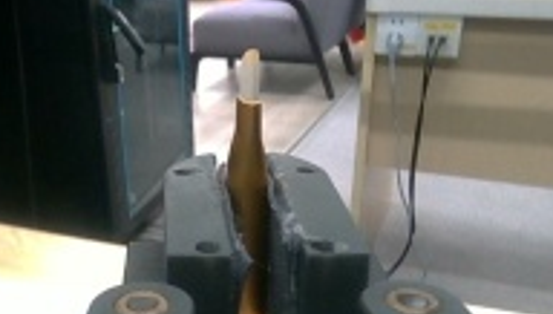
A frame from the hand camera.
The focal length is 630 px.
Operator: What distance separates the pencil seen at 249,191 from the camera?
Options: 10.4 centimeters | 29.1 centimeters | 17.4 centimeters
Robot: 10.4 centimeters
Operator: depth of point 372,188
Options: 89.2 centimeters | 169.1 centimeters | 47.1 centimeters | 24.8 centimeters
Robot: 169.1 centimeters
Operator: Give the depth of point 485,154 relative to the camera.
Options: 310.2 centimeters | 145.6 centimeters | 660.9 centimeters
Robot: 145.6 centimeters
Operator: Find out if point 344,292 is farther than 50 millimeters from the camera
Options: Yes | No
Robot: Yes
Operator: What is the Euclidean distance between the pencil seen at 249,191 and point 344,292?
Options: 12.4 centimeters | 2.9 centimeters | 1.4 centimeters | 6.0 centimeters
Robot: 2.9 centimeters
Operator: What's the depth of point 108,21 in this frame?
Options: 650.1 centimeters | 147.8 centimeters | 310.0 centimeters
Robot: 147.8 centimeters
